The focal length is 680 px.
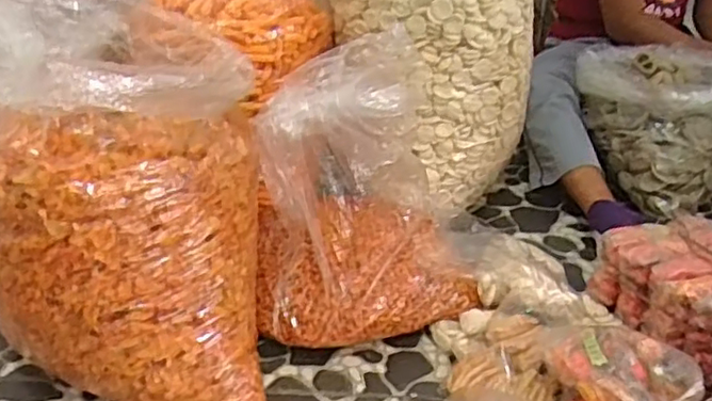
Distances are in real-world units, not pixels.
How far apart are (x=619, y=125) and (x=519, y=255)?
416 millimetres

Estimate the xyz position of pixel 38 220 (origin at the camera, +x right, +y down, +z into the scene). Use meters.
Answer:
(-0.366, 0.023, 0.785)

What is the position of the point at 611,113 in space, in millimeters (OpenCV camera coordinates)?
(504, -171, 1342)

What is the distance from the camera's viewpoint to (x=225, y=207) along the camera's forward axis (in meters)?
0.919

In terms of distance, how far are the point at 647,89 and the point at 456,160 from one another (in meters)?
0.382

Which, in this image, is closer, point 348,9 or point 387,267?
point 387,267

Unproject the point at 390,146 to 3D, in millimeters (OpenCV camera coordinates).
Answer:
(52, -80, 1014)

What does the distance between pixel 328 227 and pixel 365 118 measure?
6.55 inches

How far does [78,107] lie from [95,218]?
0.435 ft

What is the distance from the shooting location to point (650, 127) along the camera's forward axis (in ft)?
4.250

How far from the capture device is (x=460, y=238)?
3.675ft

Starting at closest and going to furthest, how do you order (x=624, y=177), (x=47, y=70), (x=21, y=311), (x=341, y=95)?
1. (x=47, y=70)
2. (x=21, y=311)
3. (x=341, y=95)
4. (x=624, y=177)

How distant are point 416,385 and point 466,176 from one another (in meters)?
0.408

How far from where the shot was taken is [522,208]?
4.420 ft

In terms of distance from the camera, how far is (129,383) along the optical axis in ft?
2.914

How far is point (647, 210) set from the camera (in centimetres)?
130.2

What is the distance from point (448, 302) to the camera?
3.476ft

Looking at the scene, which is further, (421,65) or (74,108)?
(421,65)

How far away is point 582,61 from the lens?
1.392 meters

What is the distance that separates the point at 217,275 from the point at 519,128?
0.634m

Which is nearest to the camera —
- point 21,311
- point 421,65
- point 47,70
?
point 47,70

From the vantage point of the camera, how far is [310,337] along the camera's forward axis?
1009 mm

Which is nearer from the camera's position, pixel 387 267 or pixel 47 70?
pixel 47 70
